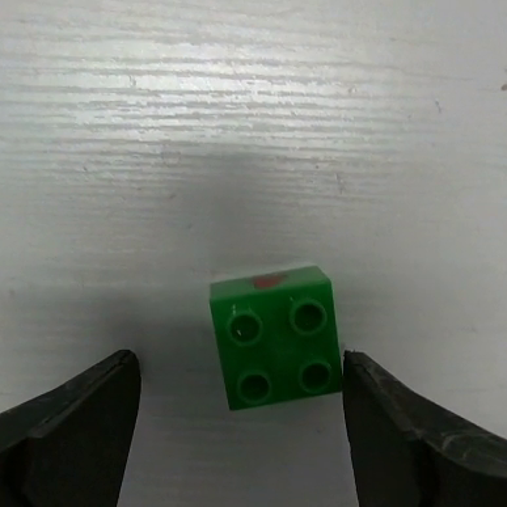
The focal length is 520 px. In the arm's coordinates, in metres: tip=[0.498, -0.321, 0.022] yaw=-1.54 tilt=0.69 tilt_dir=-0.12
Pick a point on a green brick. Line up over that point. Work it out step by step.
Green brick: at (274, 320)
Where the gripper would land: (239, 362)
Error right in the picture ~ 0.008 m
Error up in the picture ~ 0.017 m
Picture right, in the arm's axes = (cos(yaw), sin(yaw)) = (cos(-1.54), sin(-1.54)) = (0.031, -1.000)
Picture up, in the arm's axes = (-sin(yaw), cos(yaw)) = (1.000, 0.031)
Move = error right * picture right + error up * picture up = 0.008 * (0.031, -1.000) + 0.017 * (1.000, 0.031) = (0.017, -0.007) m
New position = tip + move = (0.498, -0.321) + (0.017, -0.007) = (0.515, -0.328) m
Distance to move = sqrt(0.017**2 + (-0.007)**2) = 0.018 m
Lined up already (within 0.02 m)? 0.018 < 0.02, so yes
